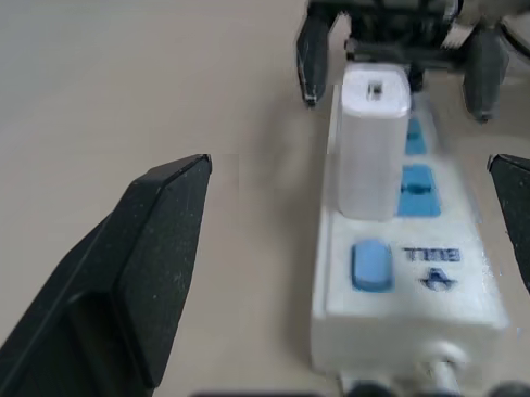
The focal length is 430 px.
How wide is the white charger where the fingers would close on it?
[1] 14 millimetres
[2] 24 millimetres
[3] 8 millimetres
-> 2
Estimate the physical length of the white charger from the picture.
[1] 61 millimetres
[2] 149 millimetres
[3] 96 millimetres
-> 1
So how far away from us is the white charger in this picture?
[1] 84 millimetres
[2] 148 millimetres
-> 2
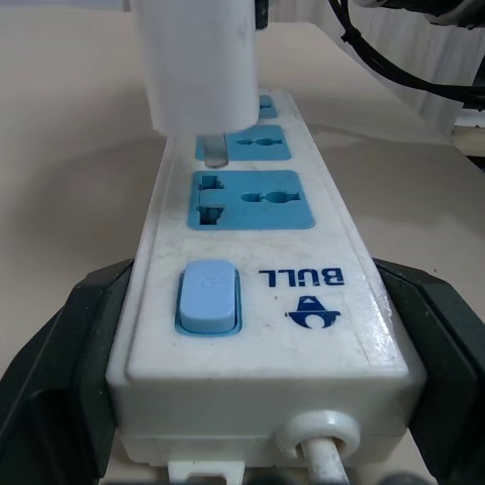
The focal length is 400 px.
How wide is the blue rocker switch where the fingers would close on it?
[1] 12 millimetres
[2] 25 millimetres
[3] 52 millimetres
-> 1
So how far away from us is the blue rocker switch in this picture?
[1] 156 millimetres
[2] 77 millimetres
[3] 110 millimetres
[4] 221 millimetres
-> 2
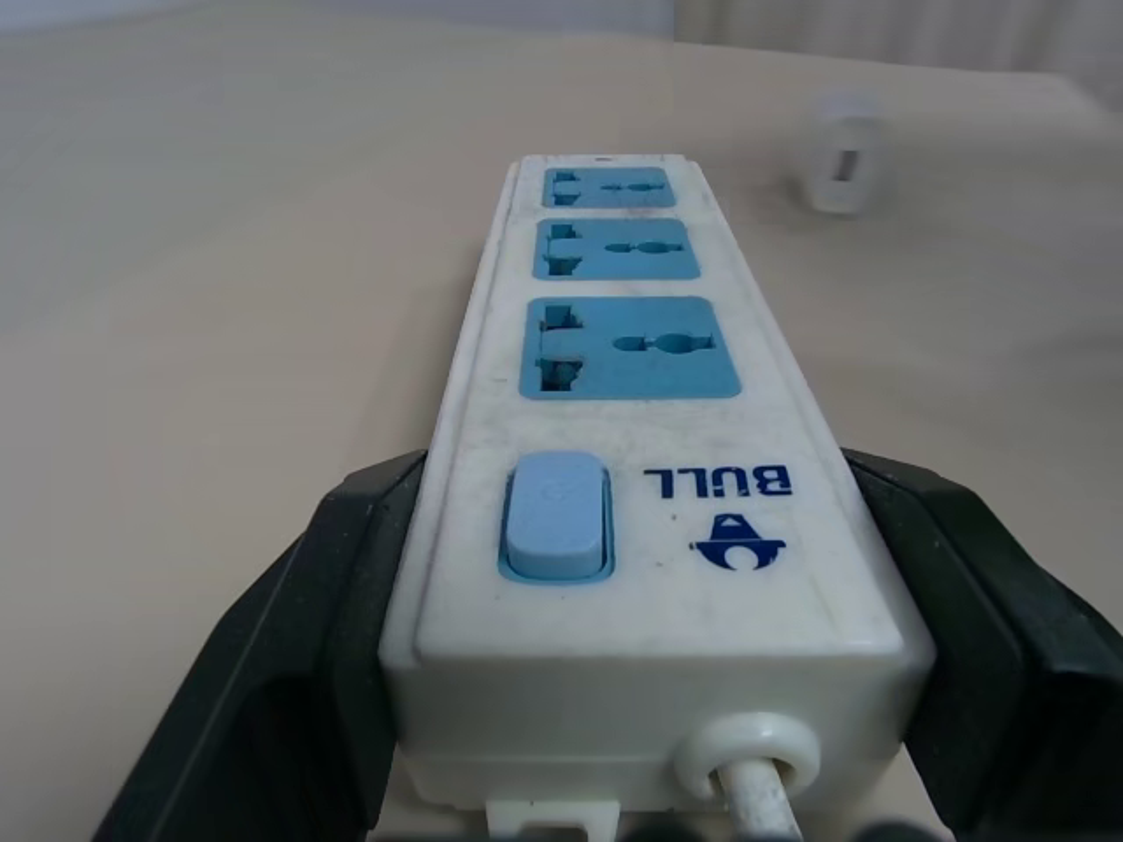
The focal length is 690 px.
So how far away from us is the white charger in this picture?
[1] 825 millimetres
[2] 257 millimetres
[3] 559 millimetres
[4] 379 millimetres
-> 2
